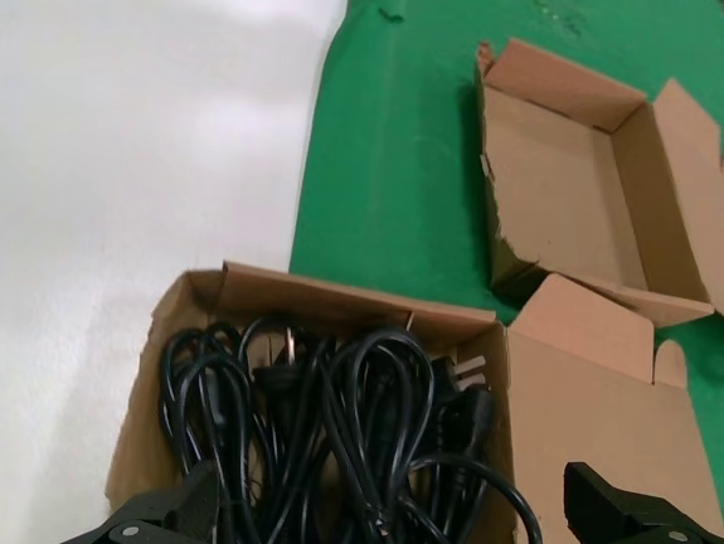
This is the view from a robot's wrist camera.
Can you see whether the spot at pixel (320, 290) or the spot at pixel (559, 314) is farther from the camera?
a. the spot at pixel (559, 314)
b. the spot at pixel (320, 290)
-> a
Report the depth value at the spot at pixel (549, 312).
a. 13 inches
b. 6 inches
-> a
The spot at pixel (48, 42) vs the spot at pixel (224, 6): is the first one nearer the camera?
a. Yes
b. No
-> a
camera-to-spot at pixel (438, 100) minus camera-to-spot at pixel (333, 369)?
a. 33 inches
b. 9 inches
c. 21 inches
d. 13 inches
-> b
